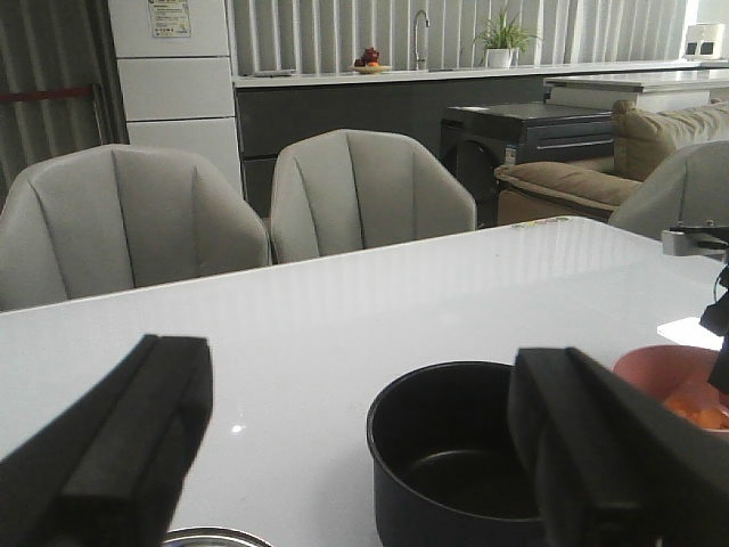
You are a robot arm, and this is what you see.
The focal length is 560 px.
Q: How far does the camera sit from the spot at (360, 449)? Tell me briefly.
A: 49.4 cm.
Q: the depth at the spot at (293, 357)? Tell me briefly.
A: Close to 65.0 cm.
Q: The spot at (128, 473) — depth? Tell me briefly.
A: 7.1 cm, roughly.
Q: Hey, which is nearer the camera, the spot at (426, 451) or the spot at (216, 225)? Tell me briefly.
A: The spot at (426, 451) is closer.
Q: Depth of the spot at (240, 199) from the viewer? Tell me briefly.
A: About 113.1 cm from the camera.
